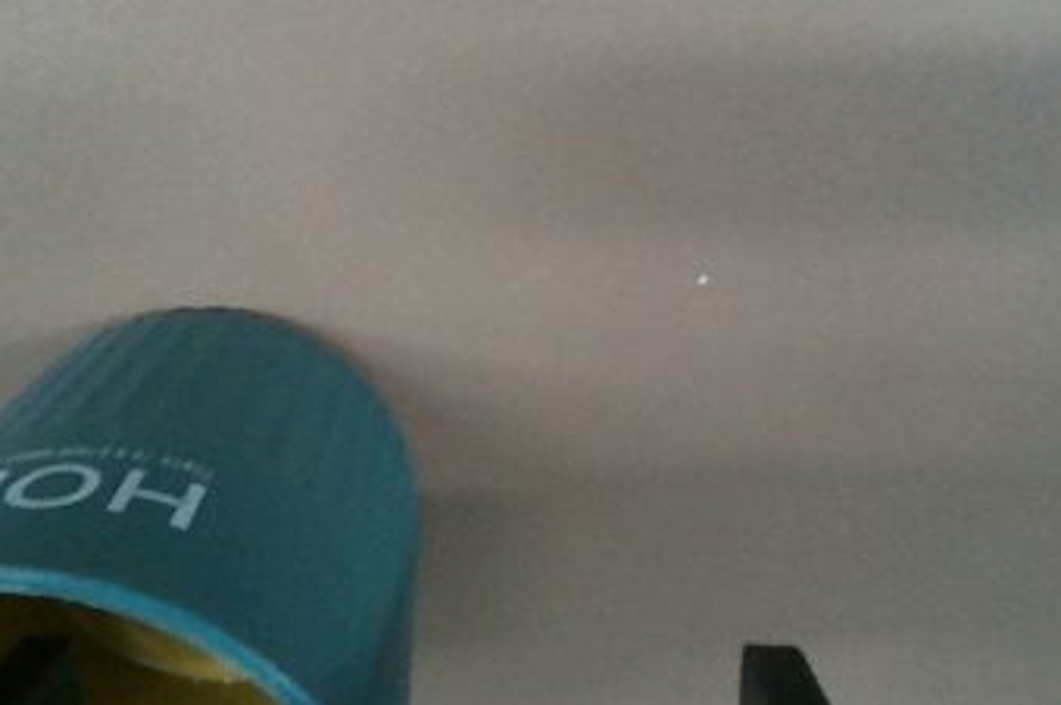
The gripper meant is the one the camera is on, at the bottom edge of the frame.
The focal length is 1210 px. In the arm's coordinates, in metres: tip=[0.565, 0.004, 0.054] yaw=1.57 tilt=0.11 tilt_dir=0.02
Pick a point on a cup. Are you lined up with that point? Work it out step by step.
Cup: at (166, 497)
Where the gripper would land: (421, 678)
Error right in the picture ≈ -0.028 m
Error up in the picture ≈ 0.034 m
Picture right, in the arm's axes = (cos(yaw), sin(yaw)) = (cos(1.57), sin(1.57)) = (0.001, 1.000)
Picture up, in the arm's axes = (-sin(yaw), cos(yaw)) = (-1.000, 0.001)
Move = error right * picture right + error up * picture up = -0.028 * (0.001, 1.000) + 0.034 * (-1.000, 0.001) = (-0.034, -0.028) m
New position = tip + move = (0.565, 0.004) + (-0.034, -0.028) = (0.531, -0.024) m
Length of the move = sqrt((-0.034)^2 + (-0.028)^2) = 0.044 m
Lined up (within 0.02 m)? 0.044 >= 0.02, so no
